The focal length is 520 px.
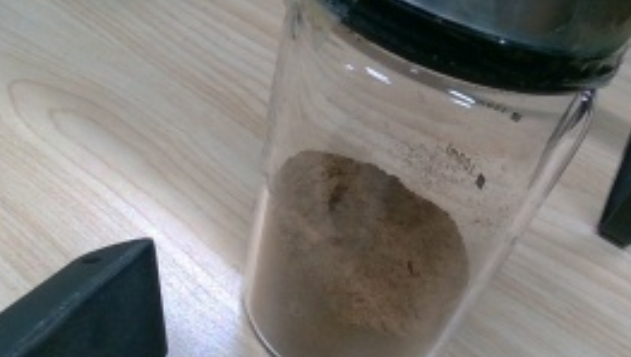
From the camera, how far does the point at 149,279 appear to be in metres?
0.088

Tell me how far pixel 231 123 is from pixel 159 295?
11.6 centimetres

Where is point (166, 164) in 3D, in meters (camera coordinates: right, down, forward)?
(-0.048, -0.004, 0.176)

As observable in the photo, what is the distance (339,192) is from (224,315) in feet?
0.205

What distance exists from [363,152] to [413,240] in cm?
2.0

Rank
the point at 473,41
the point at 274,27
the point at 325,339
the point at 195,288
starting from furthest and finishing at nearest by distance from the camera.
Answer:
the point at 274,27 → the point at 195,288 → the point at 325,339 → the point at 473,41

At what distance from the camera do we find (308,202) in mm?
97

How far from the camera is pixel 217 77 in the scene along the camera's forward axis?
0.726ft

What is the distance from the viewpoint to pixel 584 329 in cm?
15.3

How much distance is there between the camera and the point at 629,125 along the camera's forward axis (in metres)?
0.268

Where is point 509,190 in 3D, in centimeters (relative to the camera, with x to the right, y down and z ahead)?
(3.3, 0.2, 8.7)

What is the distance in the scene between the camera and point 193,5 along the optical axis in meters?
0.265

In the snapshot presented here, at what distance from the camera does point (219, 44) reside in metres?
0.242

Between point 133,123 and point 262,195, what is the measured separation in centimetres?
9.4

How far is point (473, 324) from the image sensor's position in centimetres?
14.7

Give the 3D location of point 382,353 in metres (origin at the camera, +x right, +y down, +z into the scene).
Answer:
(0.015, 0.039, 0.114)

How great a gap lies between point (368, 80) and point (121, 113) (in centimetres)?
13.7

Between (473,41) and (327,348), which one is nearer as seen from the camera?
(473,41)

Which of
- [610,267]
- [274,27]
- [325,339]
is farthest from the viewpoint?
[274,27]

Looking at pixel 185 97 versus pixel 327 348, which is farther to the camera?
pixel 185 97

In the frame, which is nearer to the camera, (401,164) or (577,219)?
(401,164)

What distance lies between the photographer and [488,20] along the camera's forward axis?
2.55 inches

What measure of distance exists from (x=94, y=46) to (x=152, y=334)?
165mm
